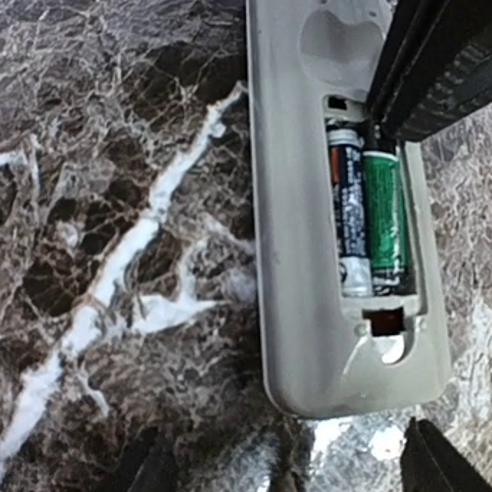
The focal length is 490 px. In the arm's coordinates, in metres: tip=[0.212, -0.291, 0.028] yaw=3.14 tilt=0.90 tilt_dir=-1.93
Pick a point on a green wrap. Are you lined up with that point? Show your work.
Green wrap: pixel (386, 220)
Spot straight below the gripper: (259, 439)
Gap right in the picture ≈ 0.024 m
Gap up in the picture ≈ 0.051 m
Picture right, in the arm's axes = (cos(yaw), sin(yaw)) = (cos(3.14), sin(3.14)) = (-1.000, 0.002)
Picture up, in the arm's axes = (-sin(yaw), cos(yaw)) = (-0.002, -1.000)
Move = gap right × picture right + gap up × picture up = 0.024 × (-1.000, 0.002) + 0.051 × (-0.002, -1.000) = (-0.024, -0.051) m
Target = tip + move = (0.212, -0.291) + (-0.024, -0.051) = (0.188, -0.342) m
Distance to move = √((-0.024)² + (-0.051)²) = 0.056 m
Lined up (within 0.02 m)? 0.056 ≥ 0.02, so no
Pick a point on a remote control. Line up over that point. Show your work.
Remote control: pixel (305, 314)
Spot straight below the gripper: (259, 439)
Gap right in the picture ≈ 0.004 m
Gap up in the picture ≈ 0.028 m
Picture right, in the arm's axes = (cos(yaw), sin(yaw)) = (cos(3.14), sin(3.14)) = (-1.000, 0.002)
Picture up, in the arm's axes = (-sin(yaw), cos(yaw)) = (-0.002, -1.000)
Move = gap right × picture right + gap up × picture up = 0.004 × (-1.000, 0.002) + 0.028 × (-0.002, -1.000) = (-0.004, -0.028) m
Target = tip + move = (0.212, -0.291) + (-0.004, -0.028) = (0.208, -0.319) m
Distance to move = √((-0.004)² + (-0.028)²) = 0.028 m
Already lined up (within 0.02 m)? 0.028 ≥ 0.02, so no
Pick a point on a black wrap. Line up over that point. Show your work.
Black wrap: pixel (345, 216)
Spot straight below the gripper: (259, 439)
Gap right in the picture ≈ 0.014 m
Gap up in the picture ≈ 0.051 m
Picture right, in the arm's axes = (cos(yaw), sin(yaw)) = (cos(3.14), sin(3.14)) = (-1.000, 0.002)
Picture up, in the arm's axes = (-sin(yaw), cos(yaw)) = (-0.002, -1.000)
Move = gap right × picture right + gap up × picture up = 0.014 × (-1.000, 0.002) + 0.051 × (-0.002, -1.000) = (-0.014, -0.051) m
Target = tip + move = (0.212, -0.291) + (-0.014, -0.051) = (0.198, -0.342) m
Distance to move = √((-0.014)² + (-0.051)²) = 0.053 m
Already lined up (within 0.02 m)? 0.053 ≥ 0.02, so no
